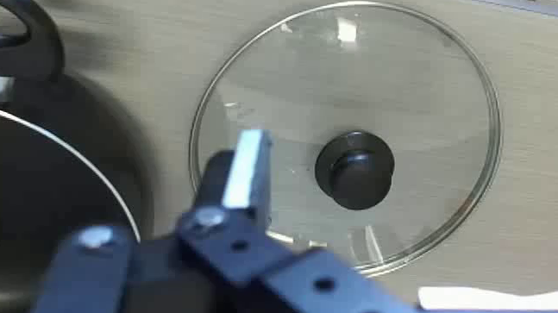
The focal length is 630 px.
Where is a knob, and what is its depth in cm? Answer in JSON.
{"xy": [356, 164], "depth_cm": 48.0}
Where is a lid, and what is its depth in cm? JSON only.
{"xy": [360, 79], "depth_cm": 48.3}
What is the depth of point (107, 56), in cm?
45.3
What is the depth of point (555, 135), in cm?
52.6
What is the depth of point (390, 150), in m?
0.510
